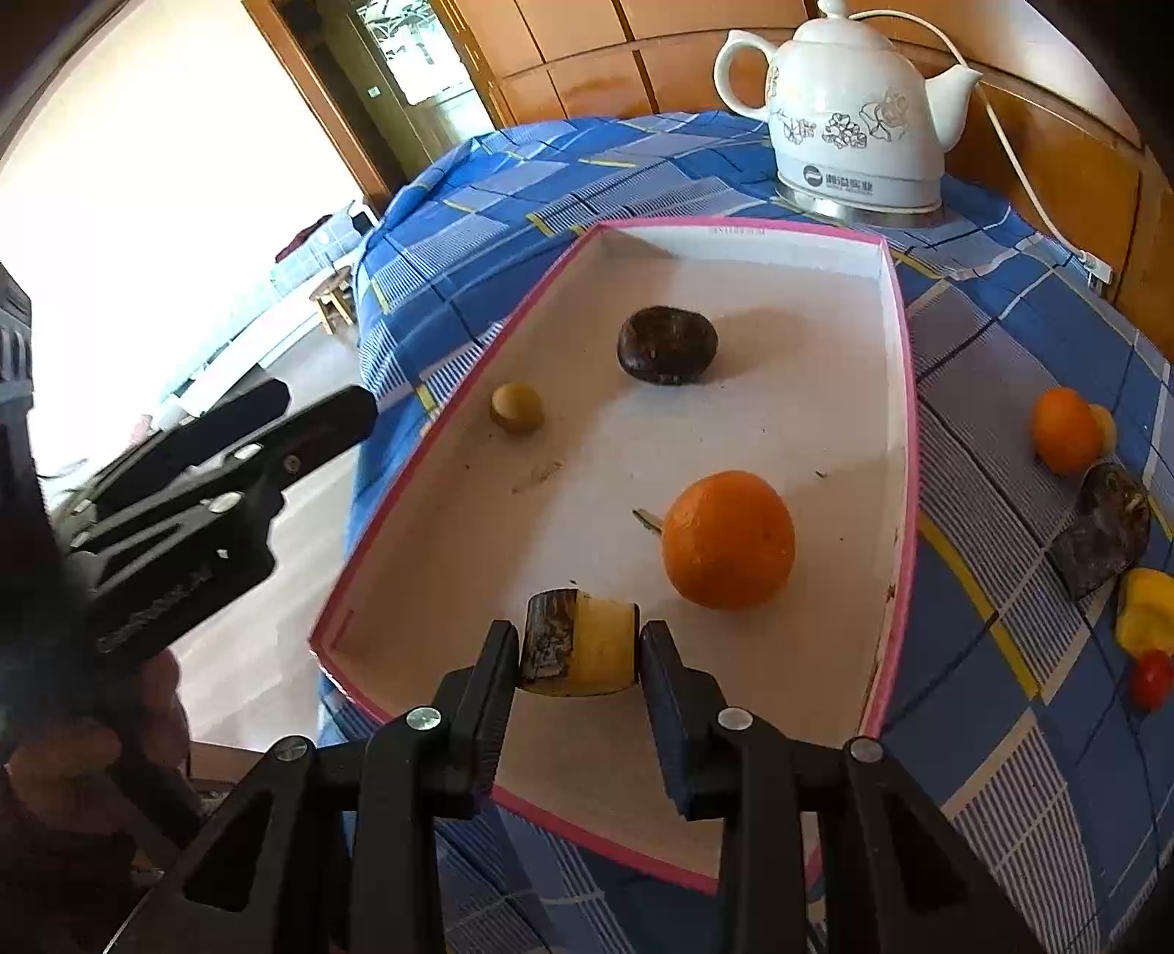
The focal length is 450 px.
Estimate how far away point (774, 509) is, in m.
0.12
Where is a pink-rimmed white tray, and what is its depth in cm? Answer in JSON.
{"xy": [899, 352], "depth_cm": 14.0}
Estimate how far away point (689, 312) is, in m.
0.18
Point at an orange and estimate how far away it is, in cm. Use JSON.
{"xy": [728, 539], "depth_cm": 11.4}
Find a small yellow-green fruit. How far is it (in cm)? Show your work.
Position in the image: (517, 408)
Opposite edges: (490, 410), (544, 410)
Size in pixels = 544 - 490 = 54 px
Physical size: about 2.4 cm
Depth = focal length * physical size / size in pixels = 450 * 2.4 / 54 = 20.0 cm
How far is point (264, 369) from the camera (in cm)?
194.6
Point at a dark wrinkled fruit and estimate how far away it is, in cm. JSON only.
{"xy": [666, 344], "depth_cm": 17.8}
